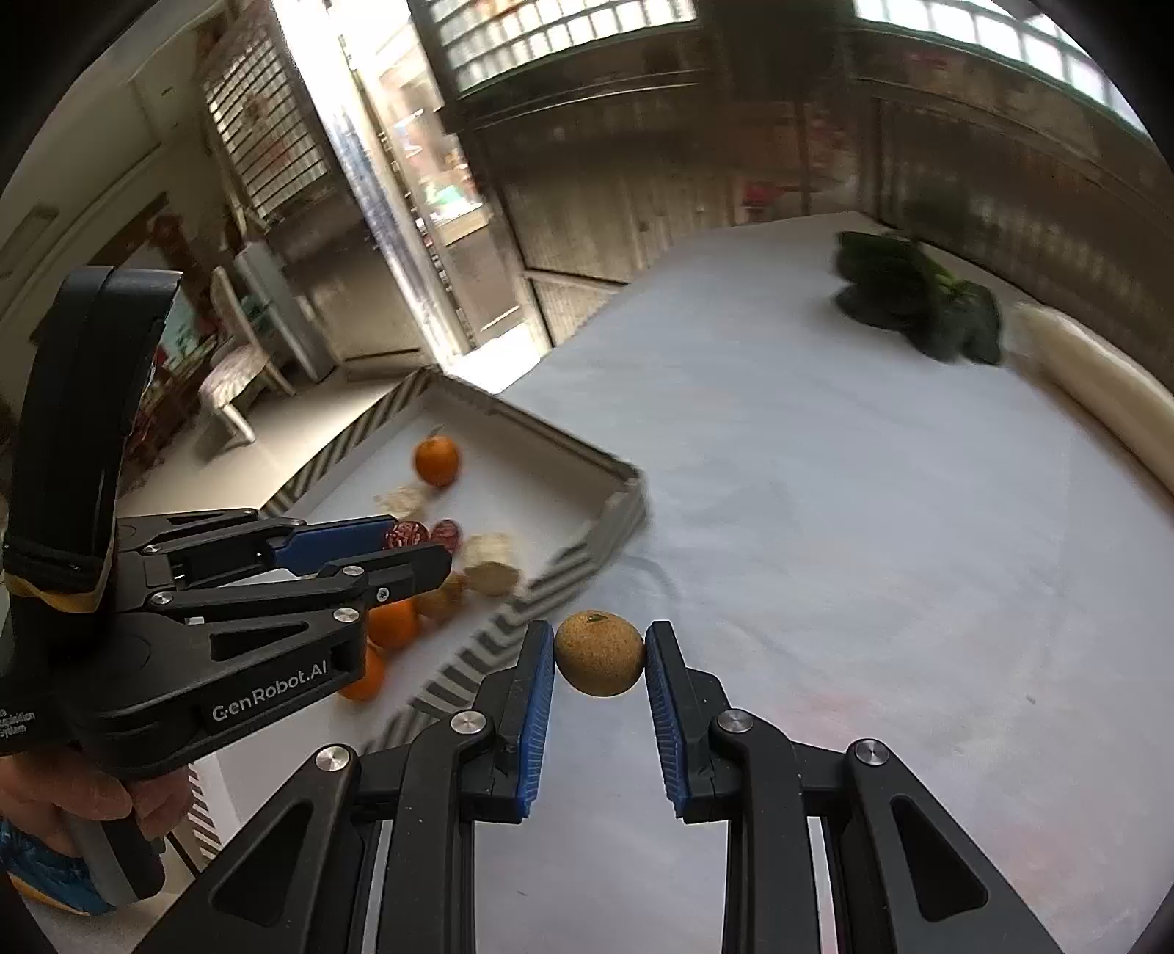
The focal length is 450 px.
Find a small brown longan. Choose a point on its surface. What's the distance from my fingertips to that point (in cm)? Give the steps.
Where the fingertips would meet: pixel (595, 644), depth ≈ 12.9 cm
Small brown longan: pixel (600, 654), depth ≈ 11.1 cm
Forward = object depth − fingertip depth = 11.1 − 12.9 = -1.8 cm
Right of the fingertips ≈ 0.1 cm
Down from the fingertips ≈ -0.3 cm
Distance = √(forward² + right² + down²) = √((-1.8)² + 0.1² + (-0.3)²) = 1.8 cm
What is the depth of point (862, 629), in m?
0.17
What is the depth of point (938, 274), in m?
0.23
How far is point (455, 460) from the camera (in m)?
0.28
